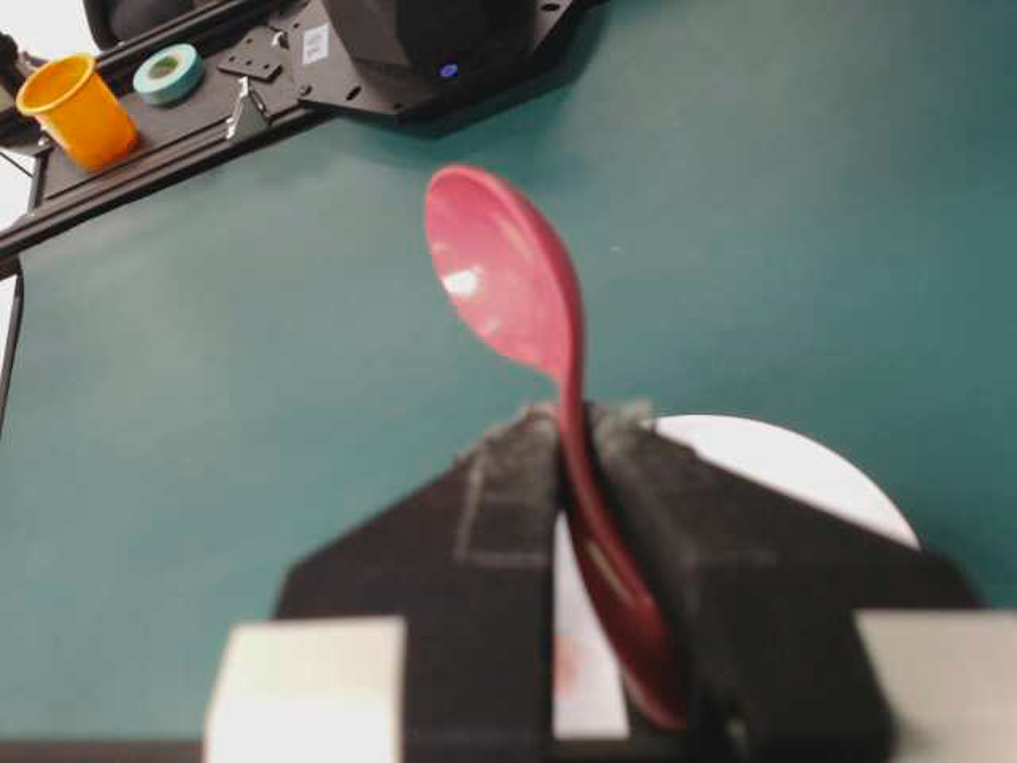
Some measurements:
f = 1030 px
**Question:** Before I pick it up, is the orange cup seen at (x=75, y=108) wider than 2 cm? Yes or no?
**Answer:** yes

